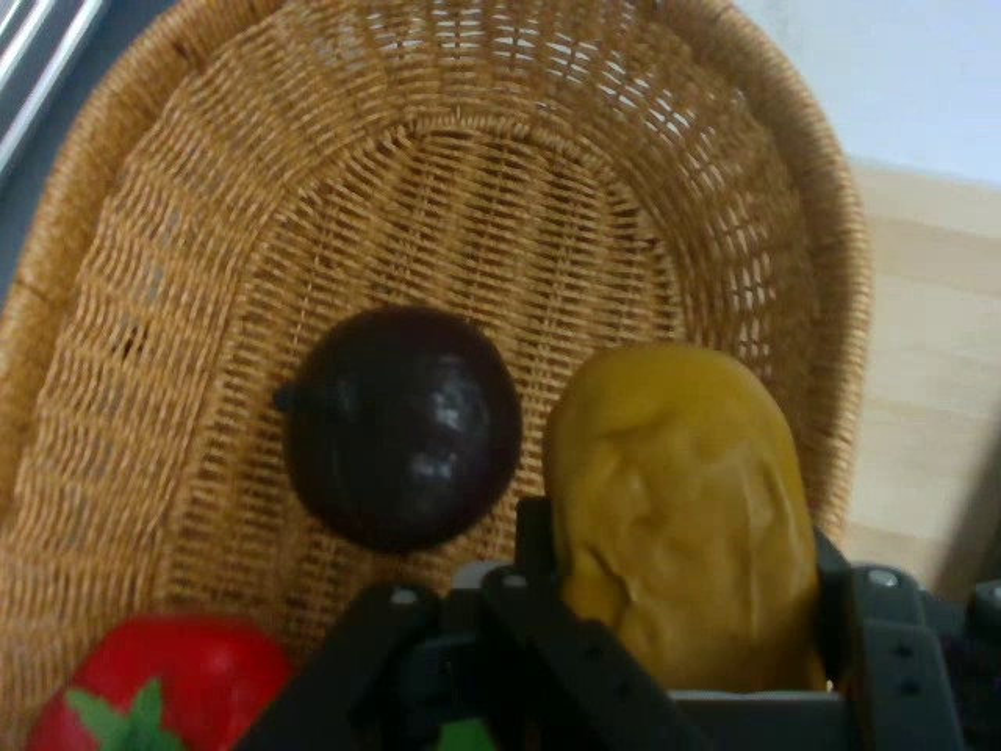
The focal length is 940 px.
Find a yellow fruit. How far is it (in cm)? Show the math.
Position in the image: (682, 531)
Edge pixels: (554, 531), (806, 510)
Span in pixels = sqrt((806 - 554)^2 + (531 - 510)^2) = 253 px
Actual span ≈ 4.1 cm
Distance from the camera = focal length * actual span / span in pixels = 940 * 4.1 / 253 = 15.2 cm
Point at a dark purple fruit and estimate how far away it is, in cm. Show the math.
Position in the image: (401, 406)
Edge pixels: (372, 312), (430, 544)
Span in pixels = sqrt((430 - 372)^2 + (544 - 312)^2) = 239 px
Actual span ≈ 7.6 cm
Distance from the camera = focal length * actual span / span in pixels = 940 * 7.6 / 239 = 29.9 cm
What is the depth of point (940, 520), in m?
0.351
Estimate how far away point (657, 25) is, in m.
0.338
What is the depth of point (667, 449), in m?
0.151
